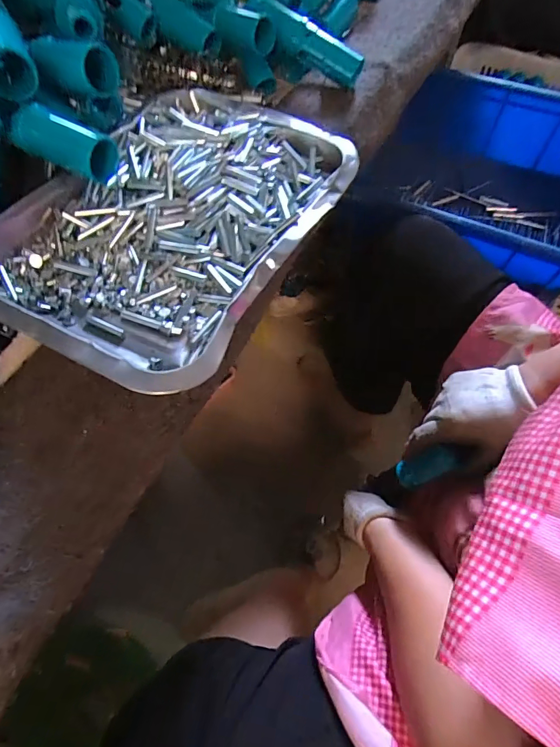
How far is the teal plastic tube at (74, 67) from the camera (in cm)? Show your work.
Opposite edges: (33, 61), (119, 71)
True span ~ 6.1 cm
Span in pixels = sqrt((119 - 33)**2 + (71 - 61)**2) = 87 px
Focal length ~ 420 px
Distance = focal length * true span / span in pixels = 420 * 6.1 / 87 = 29.4 cm
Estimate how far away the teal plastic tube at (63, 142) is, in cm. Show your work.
Opposite edges: (10, 118), (116, 169)
True span ~ 7.8 cm
Span in pixels = sqrt((116 - 10)**2 + (169 - 118)**2) = 118 px
Distance = focal length * true span / span in pixels = 420 * 7.8 / 118 = 27.8 cm
